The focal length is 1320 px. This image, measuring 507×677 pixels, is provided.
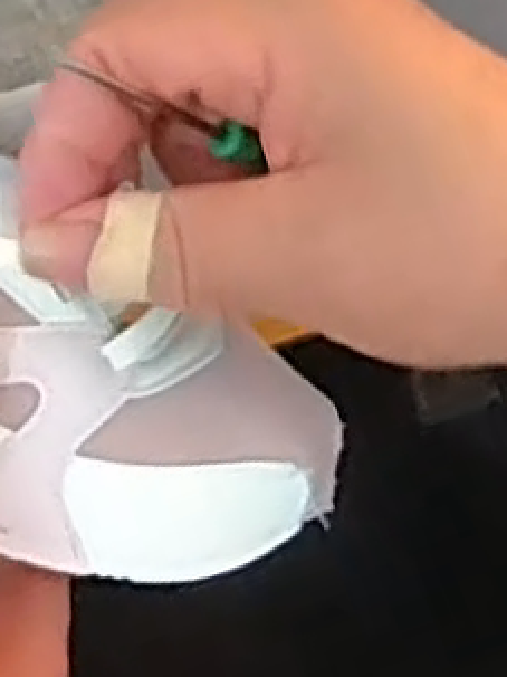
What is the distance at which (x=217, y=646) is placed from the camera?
1.316 ft

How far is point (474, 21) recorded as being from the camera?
406mm

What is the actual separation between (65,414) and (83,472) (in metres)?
0.01

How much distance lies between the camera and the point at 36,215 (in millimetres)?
254

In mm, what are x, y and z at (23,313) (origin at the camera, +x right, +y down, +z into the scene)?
(-47, -5, 268)

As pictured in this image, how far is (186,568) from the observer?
0.28 metres

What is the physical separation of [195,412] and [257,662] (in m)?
0.14

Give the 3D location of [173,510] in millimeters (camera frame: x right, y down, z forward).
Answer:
(-17, 36, 282)

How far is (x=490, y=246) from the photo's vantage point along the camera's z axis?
0.23 meters

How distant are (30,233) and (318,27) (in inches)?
2.70

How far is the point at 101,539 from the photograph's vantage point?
0.913 ft

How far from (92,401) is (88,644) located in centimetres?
12.5

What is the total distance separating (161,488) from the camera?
28.1 cm

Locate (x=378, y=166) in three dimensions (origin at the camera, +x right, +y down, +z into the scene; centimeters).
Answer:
(2.2, -3.0, 23.4)

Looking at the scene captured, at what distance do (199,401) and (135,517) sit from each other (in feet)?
0.09

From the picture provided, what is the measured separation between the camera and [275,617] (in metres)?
0.41

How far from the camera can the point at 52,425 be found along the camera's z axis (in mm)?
270
